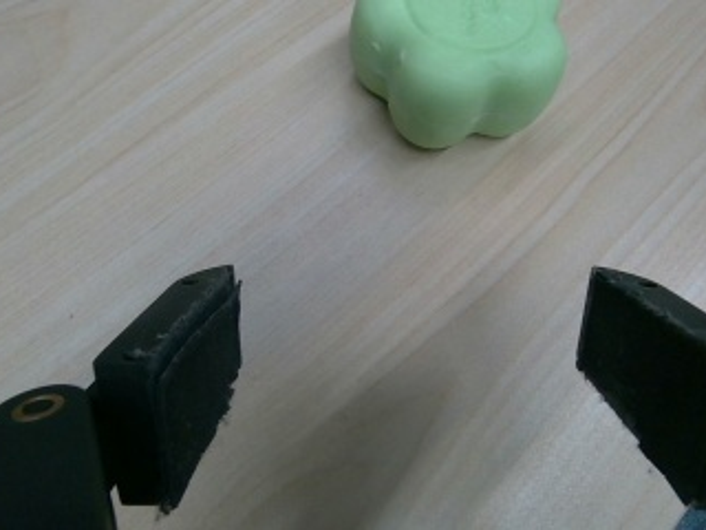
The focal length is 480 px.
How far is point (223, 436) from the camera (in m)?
0.13
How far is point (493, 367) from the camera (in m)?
0.14
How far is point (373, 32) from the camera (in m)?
0.14
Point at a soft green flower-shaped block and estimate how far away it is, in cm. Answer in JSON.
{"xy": [460, 65], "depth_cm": 12.9}
